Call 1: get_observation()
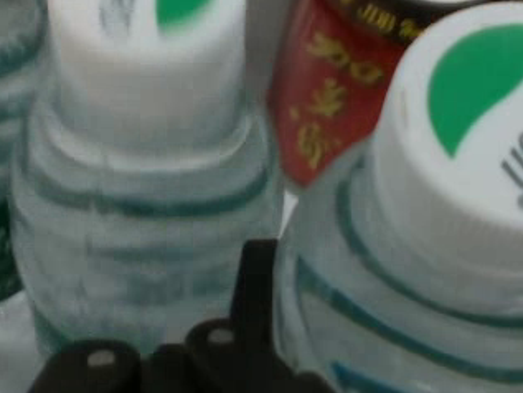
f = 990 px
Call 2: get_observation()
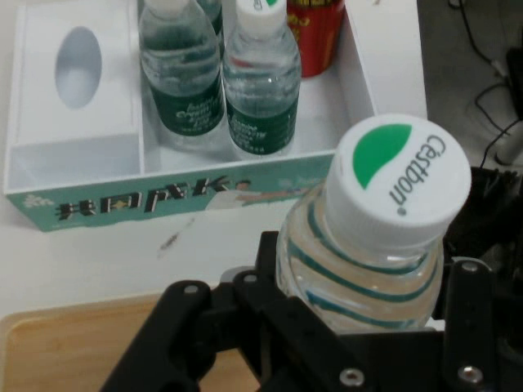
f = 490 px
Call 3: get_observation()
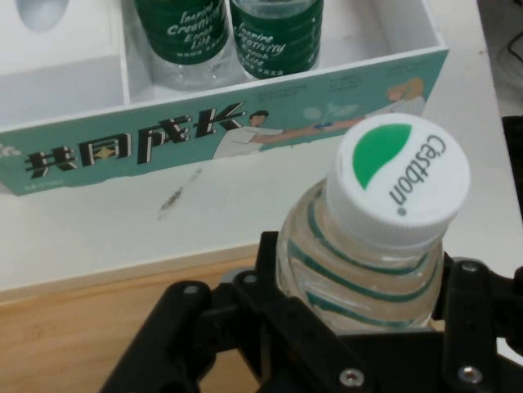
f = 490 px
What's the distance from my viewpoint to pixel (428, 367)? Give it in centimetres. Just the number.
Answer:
10.6
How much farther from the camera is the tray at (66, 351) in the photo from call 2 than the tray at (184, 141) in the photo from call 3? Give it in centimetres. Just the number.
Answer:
6.8
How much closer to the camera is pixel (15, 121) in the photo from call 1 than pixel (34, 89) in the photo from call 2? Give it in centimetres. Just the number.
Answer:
19.5
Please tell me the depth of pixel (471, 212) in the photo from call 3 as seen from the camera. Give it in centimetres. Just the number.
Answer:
34.7
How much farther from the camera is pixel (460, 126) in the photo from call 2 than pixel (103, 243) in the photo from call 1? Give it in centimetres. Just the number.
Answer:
106.7
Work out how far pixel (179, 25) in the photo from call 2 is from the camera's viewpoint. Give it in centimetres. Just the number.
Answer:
34.4
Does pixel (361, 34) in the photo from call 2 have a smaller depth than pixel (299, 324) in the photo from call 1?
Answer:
No.
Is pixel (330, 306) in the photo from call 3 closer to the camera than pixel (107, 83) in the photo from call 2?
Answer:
Yes.
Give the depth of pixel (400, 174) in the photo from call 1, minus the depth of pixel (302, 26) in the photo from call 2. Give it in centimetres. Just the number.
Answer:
-30.8
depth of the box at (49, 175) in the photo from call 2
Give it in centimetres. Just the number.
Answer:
41.6
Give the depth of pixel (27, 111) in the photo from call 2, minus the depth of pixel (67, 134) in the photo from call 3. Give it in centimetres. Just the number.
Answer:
10.0
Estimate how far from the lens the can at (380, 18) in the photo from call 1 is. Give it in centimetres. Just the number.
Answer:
26.3
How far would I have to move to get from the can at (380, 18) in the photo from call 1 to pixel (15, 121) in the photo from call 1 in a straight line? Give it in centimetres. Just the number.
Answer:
10.1
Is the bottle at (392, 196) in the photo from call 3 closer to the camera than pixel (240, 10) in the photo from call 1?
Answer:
Yes.
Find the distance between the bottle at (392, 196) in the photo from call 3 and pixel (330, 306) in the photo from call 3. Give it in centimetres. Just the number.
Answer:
4.5
